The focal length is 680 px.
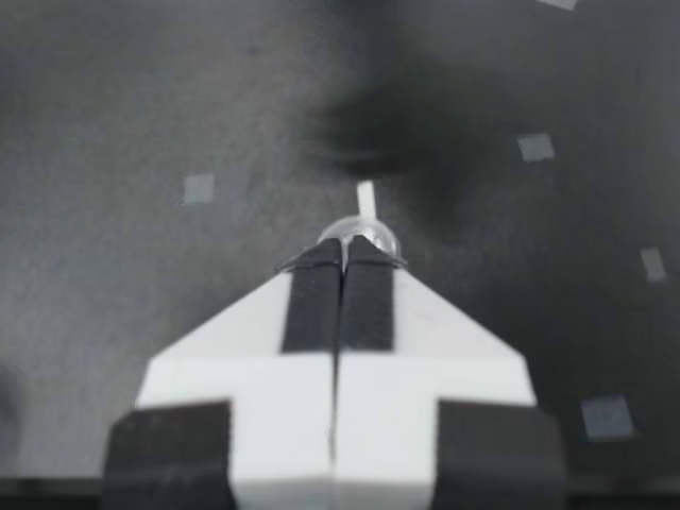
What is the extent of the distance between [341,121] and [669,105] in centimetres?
21.2

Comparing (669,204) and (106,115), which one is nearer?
(669,204)

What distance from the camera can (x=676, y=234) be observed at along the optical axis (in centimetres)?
38.9

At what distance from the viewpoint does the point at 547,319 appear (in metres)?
0.373

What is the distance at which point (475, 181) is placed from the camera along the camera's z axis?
423 mm

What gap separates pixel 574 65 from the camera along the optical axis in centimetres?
45.7

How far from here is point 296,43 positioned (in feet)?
1.639

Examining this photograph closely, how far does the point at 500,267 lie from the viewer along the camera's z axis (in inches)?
15.43

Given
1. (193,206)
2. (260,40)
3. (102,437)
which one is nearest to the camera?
(102,437)

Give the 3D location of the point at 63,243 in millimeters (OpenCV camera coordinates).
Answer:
(-177, -14, 437)

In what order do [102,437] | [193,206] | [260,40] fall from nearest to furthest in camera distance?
[102,437] < [193,206] < [260,40]

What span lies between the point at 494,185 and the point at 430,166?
0.042 m

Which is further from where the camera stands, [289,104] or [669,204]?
[289,104]

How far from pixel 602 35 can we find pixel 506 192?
14.8 centimetres

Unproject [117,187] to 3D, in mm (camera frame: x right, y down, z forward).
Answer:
(-147, -52, 455)

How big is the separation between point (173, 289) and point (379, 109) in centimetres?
18.2

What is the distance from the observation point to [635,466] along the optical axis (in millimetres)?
330

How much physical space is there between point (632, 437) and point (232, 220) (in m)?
0.260

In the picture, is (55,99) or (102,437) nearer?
(102,437)

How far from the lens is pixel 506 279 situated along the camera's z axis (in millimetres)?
387

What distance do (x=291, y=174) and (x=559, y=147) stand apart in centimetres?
17.1

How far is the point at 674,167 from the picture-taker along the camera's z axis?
1.347ft

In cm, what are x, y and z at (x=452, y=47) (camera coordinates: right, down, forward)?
(8.2, -15.4, 47.9)
